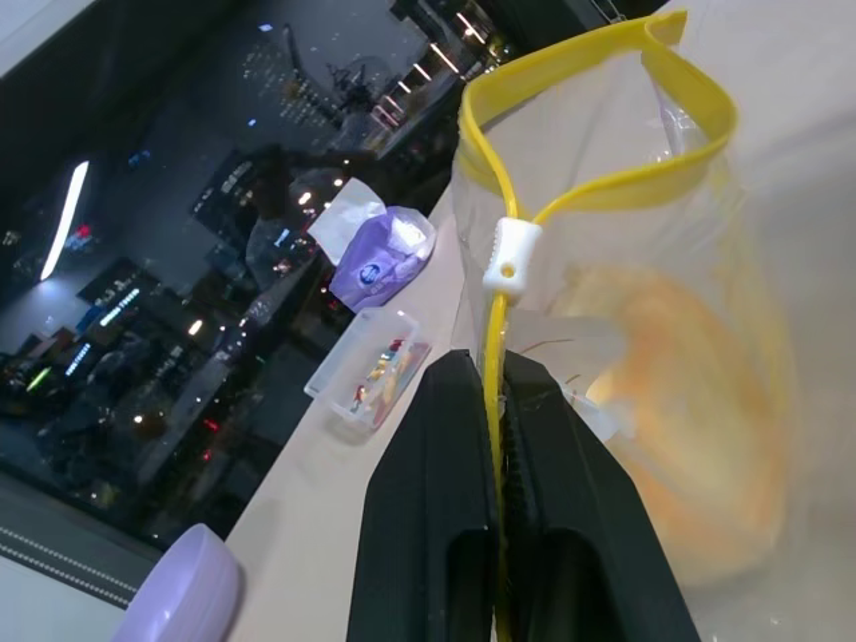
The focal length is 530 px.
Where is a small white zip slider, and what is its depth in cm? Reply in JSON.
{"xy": [515, 237], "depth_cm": 8.0}
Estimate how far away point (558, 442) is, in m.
0.067
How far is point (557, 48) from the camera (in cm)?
12.4
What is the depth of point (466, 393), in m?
0.074
